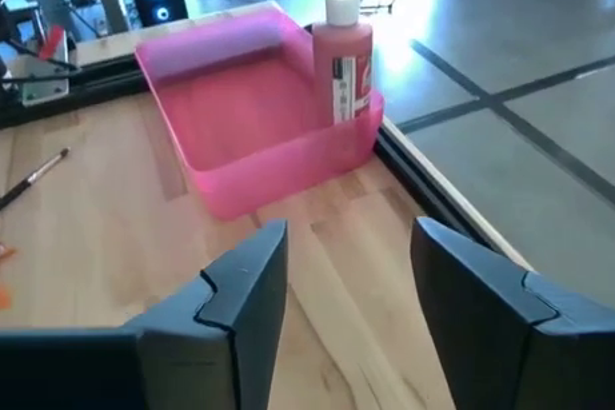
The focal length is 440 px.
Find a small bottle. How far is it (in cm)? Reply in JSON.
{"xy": [344, 34], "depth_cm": 33.7}
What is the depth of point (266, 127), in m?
0.48
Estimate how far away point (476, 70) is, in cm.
211.6
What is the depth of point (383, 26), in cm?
253.1
